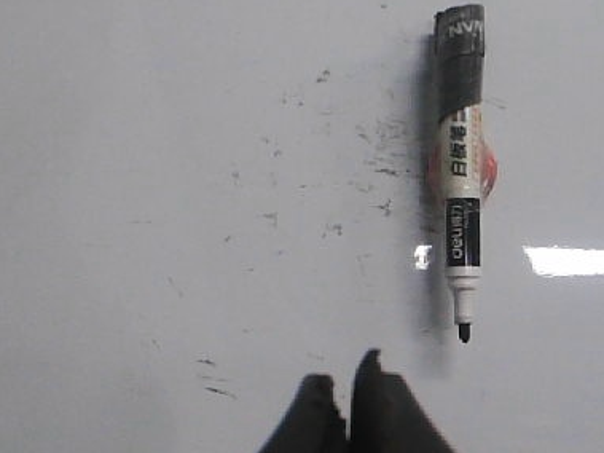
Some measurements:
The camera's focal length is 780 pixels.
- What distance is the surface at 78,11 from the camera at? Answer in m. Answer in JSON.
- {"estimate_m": 0.365}
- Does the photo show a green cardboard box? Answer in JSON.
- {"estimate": false}
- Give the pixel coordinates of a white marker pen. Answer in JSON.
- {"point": [462, 168]}
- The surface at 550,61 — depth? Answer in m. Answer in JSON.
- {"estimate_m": 0.346}
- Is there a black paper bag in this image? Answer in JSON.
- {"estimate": false}
